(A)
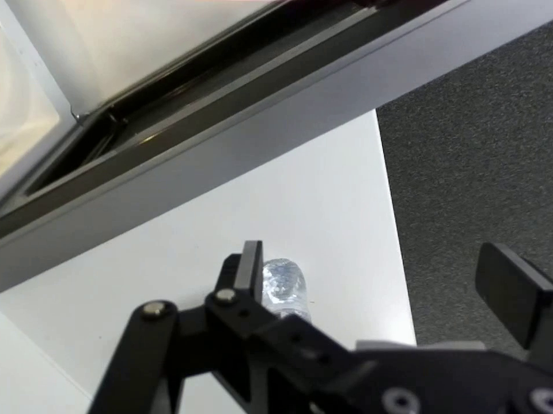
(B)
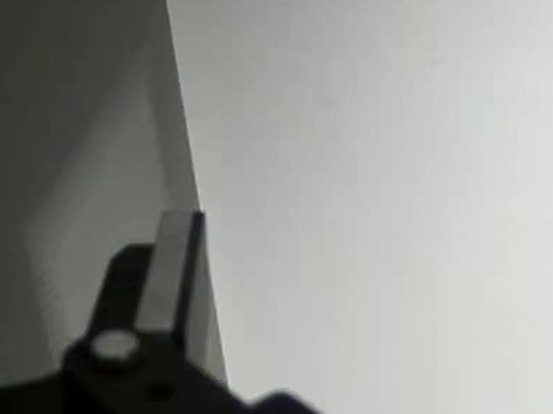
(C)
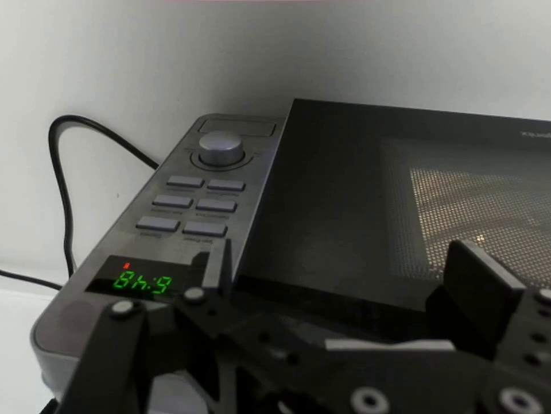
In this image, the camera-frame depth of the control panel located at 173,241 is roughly 20.3 cm.
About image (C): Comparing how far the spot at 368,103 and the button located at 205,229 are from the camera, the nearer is the button located at 205,229.
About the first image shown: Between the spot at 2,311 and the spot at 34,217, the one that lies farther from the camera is the spot at 2,311.
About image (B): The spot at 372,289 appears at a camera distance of 39.5 cm.
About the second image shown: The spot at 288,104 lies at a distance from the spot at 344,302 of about 8.7 cm.
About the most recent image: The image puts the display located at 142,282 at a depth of 18.1 cm.
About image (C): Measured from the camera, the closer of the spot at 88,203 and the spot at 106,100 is the spot at 106,100.
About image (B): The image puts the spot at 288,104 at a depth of 36.4 cm.
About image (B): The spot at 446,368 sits 40.9 cm from the camera.
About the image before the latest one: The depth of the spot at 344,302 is 39.8 cm.
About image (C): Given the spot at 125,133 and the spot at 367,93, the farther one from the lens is the spot at 125,133.
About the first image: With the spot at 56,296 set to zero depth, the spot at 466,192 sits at 111.4 cm.
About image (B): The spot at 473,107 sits 36.3 cm from the camera.
